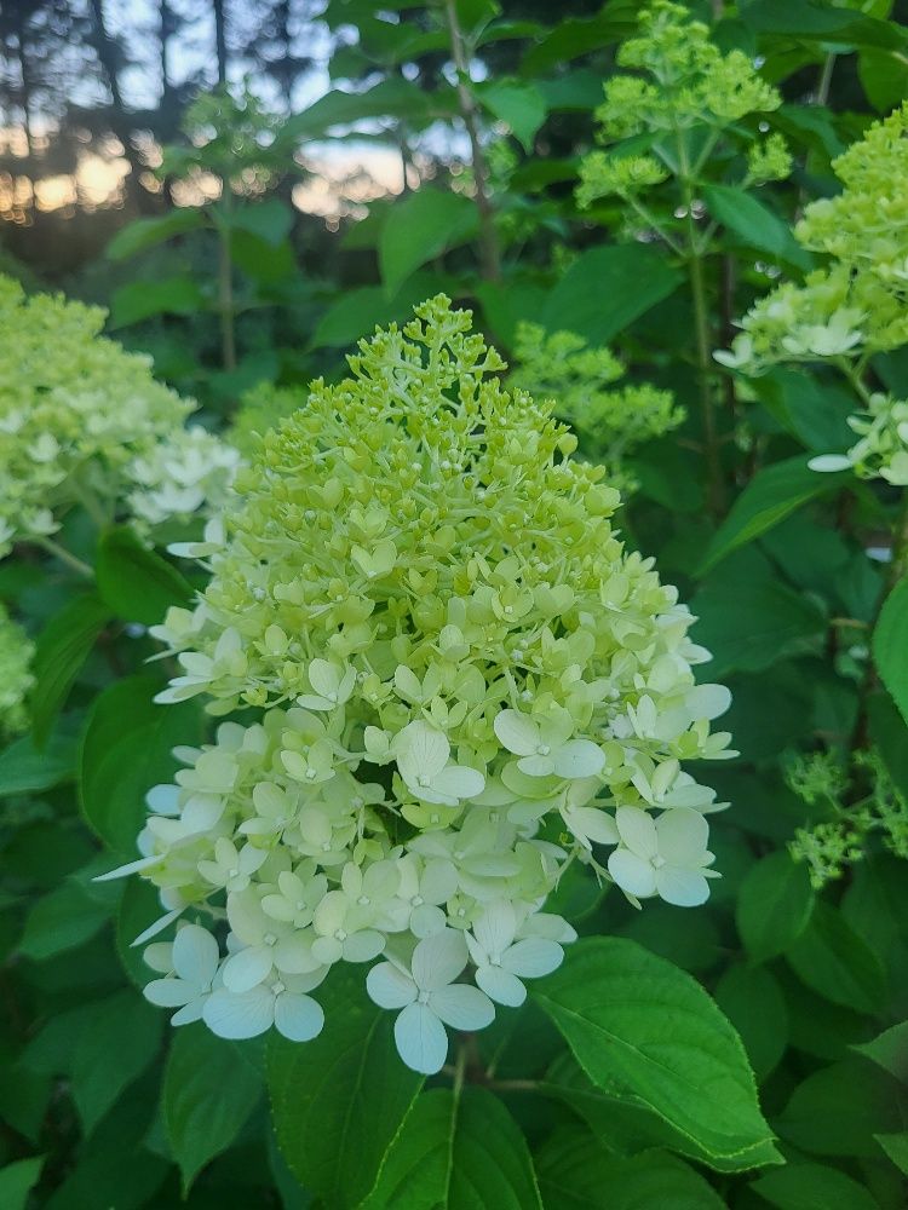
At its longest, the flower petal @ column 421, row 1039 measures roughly 0.7 in.
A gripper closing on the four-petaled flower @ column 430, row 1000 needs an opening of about 1.3 in.
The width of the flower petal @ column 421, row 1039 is 0.4 in.
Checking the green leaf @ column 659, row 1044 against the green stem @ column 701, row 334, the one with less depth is the green leaf.
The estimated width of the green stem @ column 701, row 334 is 0.2 in.
